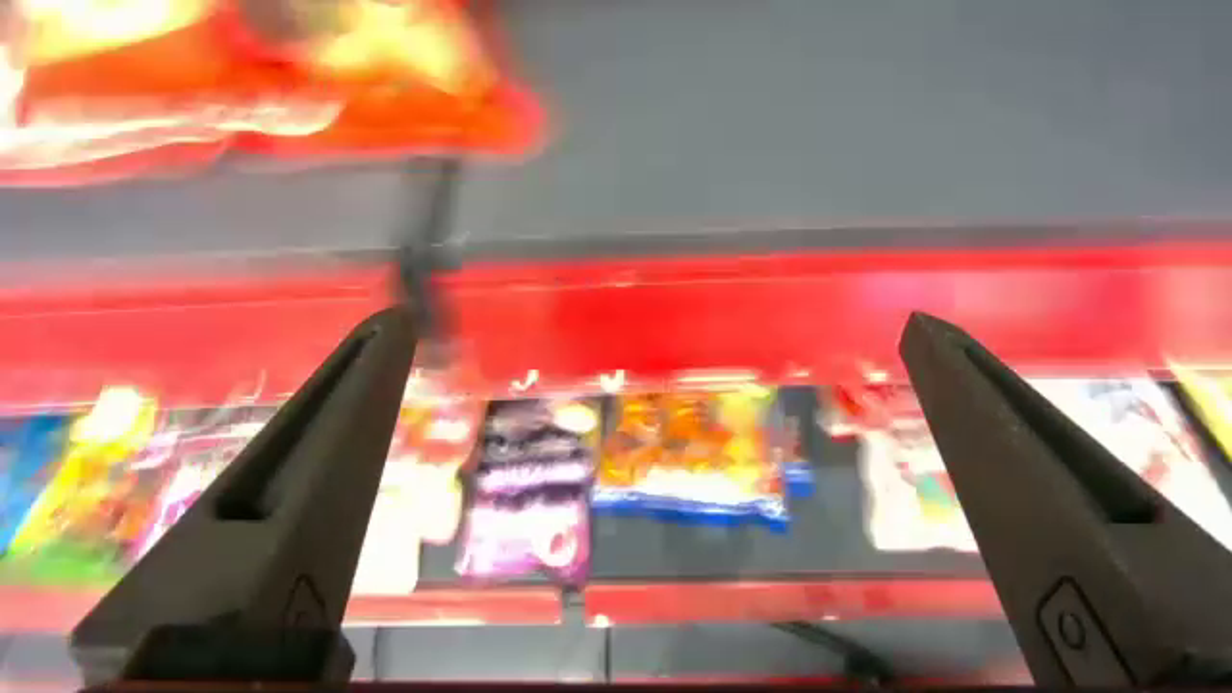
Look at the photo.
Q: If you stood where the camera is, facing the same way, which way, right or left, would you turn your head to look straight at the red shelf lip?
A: right
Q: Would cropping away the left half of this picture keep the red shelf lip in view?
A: yes
